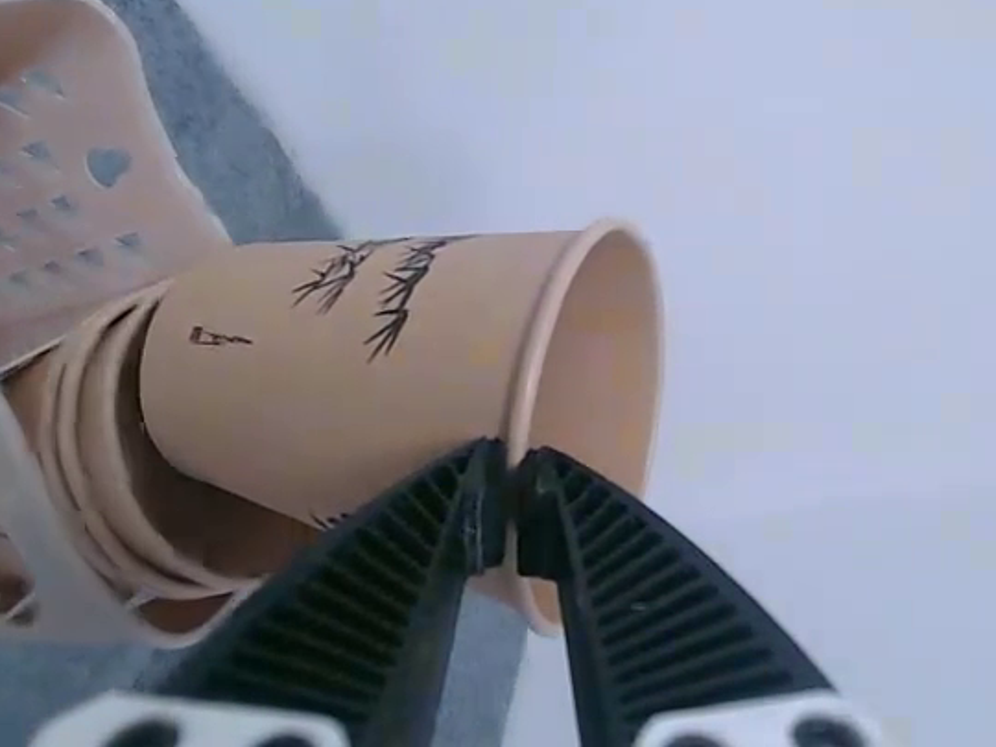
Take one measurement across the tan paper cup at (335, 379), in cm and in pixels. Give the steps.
Real span ~ 11.3 cm
Edge pixels: (141, 392), (660, 358)
Span in the image = sqrt((660 - 141)**2 + (392 - 358)**2) = 520 px
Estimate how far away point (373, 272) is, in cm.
15.7
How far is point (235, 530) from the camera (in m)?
0.195
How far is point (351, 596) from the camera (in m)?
0.093
